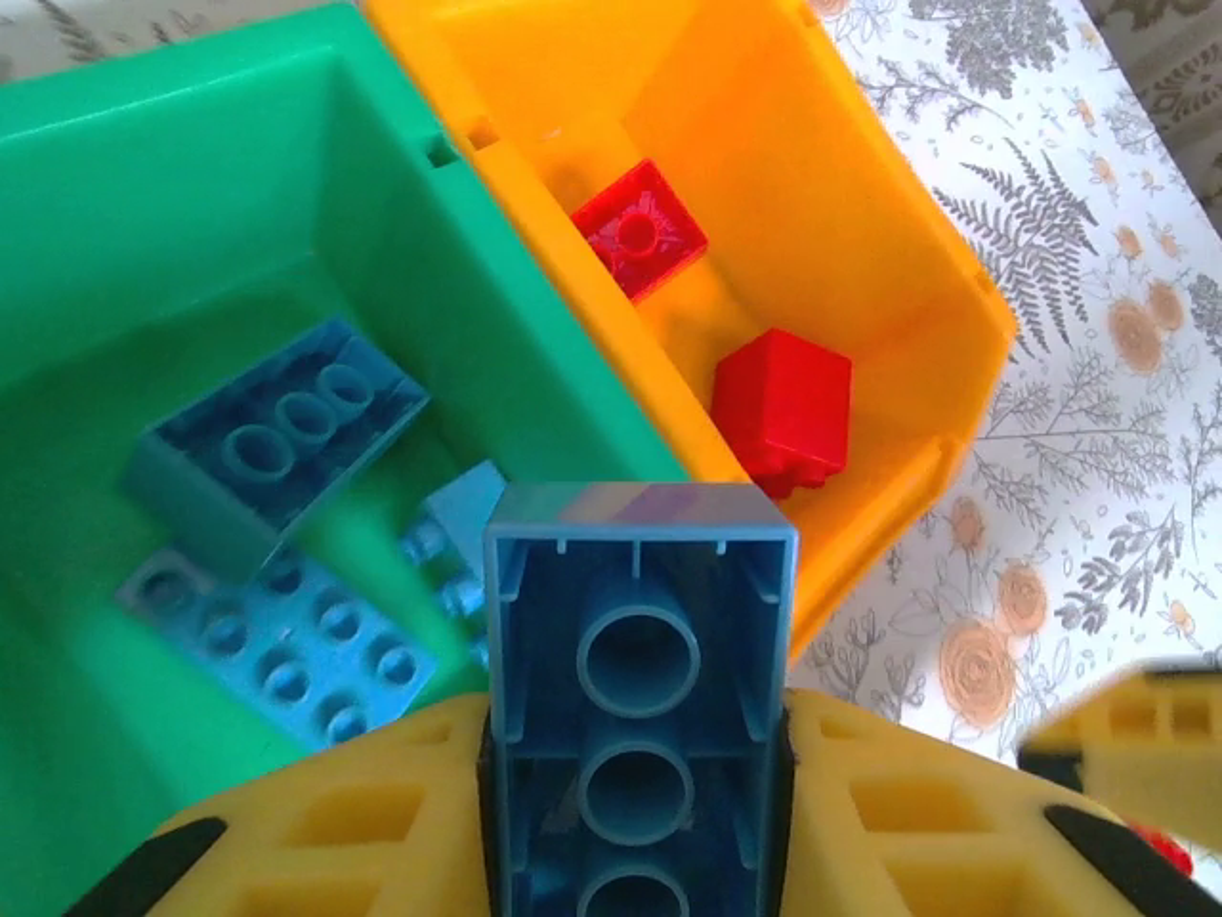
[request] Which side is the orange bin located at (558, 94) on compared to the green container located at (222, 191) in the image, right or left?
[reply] right
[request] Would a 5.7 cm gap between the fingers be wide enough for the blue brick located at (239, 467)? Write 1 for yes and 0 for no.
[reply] 1
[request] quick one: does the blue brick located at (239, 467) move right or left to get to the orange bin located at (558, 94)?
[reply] right
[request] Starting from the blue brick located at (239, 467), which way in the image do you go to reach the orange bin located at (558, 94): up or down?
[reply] up
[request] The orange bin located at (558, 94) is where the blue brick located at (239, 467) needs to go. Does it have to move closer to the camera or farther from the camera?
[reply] farther
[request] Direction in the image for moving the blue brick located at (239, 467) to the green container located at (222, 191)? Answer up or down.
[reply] up
